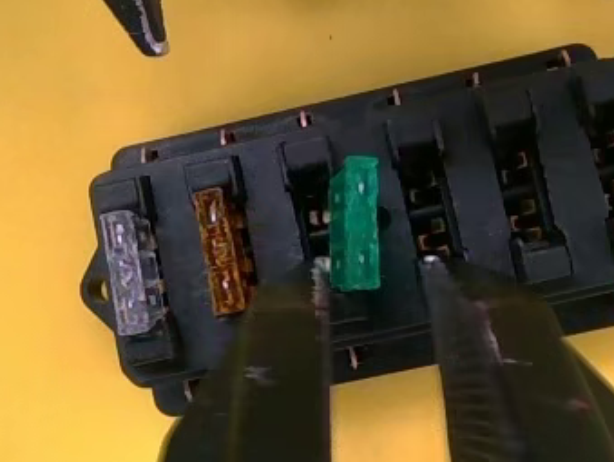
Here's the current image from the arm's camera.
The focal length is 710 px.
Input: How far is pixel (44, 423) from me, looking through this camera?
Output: 0.139 meters.
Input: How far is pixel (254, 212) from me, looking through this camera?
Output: 0.117 meters.
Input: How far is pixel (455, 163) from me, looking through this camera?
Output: 0.115 meters.
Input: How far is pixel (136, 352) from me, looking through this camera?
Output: 0.115 meters.
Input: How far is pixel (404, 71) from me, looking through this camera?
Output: 0.139 meters.
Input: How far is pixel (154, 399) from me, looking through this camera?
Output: 0.130 meters.
